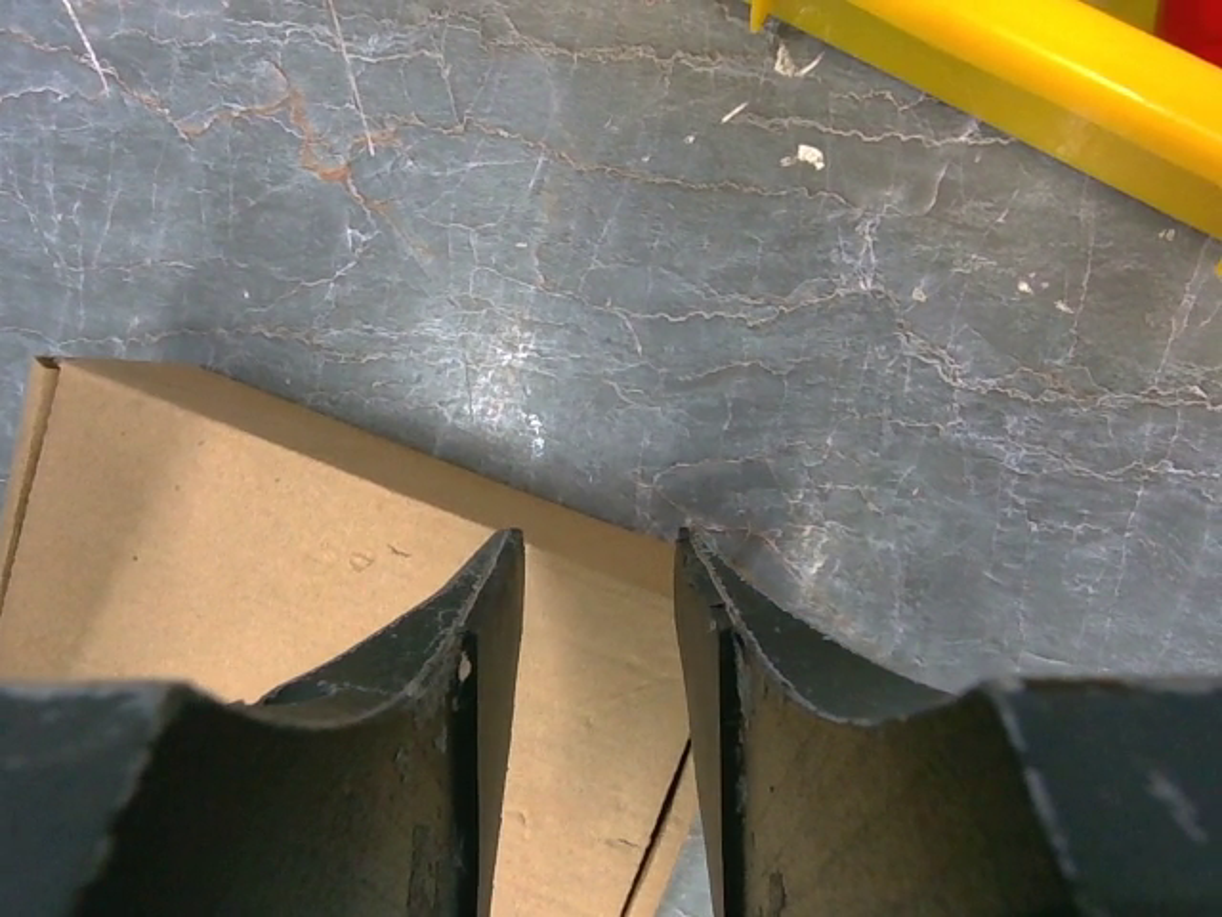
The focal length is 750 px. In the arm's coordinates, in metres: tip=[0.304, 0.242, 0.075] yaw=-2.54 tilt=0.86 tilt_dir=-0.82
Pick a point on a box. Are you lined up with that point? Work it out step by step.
Box: at (210, 533)
Going straight down, the gripper lands at: (630, 520)
Gap right in the picture ≈ -0.094 m
Gap up in the picture ≈ 0.000 m
Picture right, in the arm's axes = (cos(yaw), sin(yaw)) = (cos(-2.54), sin(-2.54)) = (-0.824, -0.566)
Picture up, in the arm's axes = (-sin(yaw), cos(yaw)) = (0.566, -0.824)
Move = gap right · picture right + gap up · picture up = -0.094 · (-0.824, -0.566) + 0.000 · (0.566, -0.824) = (0.077, 0.053) m
Goal = tip + move = (0.304, 0.242) + (0.077, 0.053) = (0.381, 0.295) m
Distance to move = √(0.077² + 0.053²) = 0.093 m
Lined up (within 0.02 m)? 0.093 ≥ 0.02, so no
